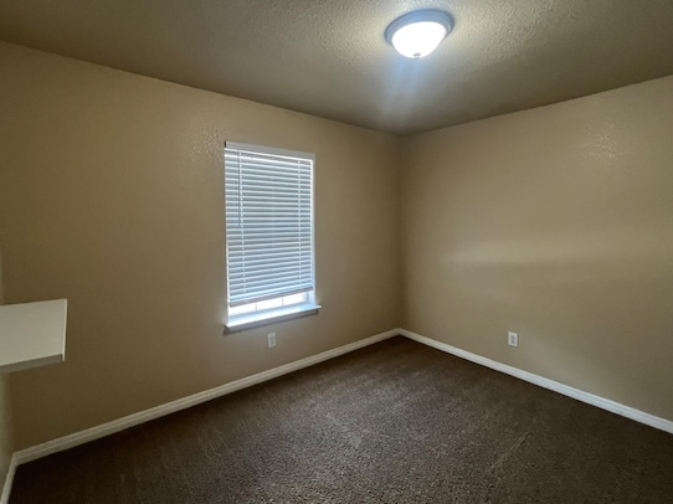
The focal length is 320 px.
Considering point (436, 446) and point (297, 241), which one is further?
point (297, 241)

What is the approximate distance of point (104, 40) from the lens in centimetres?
159

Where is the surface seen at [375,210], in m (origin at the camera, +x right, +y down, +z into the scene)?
(0.42, -0.48, 3.61)

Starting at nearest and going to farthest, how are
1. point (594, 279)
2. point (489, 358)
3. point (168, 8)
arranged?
point (168, 8) < point (594, 279) < point (489, 358)

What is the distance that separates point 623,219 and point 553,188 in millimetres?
503

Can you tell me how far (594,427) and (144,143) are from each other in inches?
142

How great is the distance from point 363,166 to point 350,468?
8.72 ft

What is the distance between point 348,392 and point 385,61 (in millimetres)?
2429

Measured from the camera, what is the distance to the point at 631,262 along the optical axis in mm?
2419

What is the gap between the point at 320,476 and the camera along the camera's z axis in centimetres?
182

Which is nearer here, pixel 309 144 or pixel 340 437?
pixel 340 437

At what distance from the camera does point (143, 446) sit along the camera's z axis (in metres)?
1.98

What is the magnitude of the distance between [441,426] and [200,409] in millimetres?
1727

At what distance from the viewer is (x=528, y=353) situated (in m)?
2.97

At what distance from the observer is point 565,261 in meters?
2.72

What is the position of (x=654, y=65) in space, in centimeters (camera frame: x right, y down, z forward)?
(191, -114, 202)

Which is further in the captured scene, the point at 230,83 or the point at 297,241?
the point at 297,241

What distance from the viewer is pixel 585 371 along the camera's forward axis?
2675mm

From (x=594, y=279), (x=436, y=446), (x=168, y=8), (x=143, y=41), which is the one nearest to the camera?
(x=168, y=8)

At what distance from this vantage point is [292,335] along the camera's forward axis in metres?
2.98

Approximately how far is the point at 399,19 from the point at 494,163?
1.96 meters

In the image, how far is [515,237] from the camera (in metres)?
2.98

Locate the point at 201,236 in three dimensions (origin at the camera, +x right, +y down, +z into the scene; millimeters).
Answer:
(-1033, -124, 2369)
